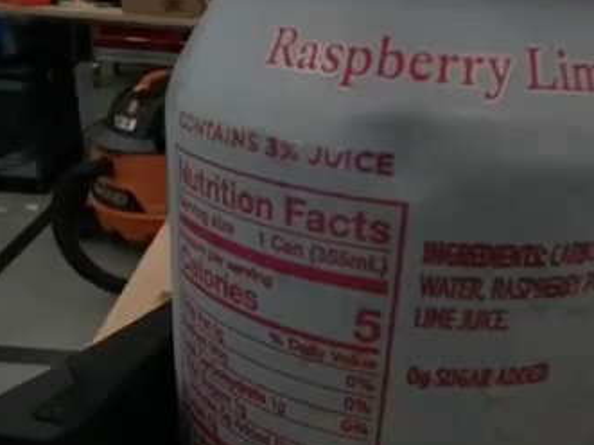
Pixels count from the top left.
end effector tip to the white-and-red Spindrift can near x=431, y=128 distance: 0.07 m.
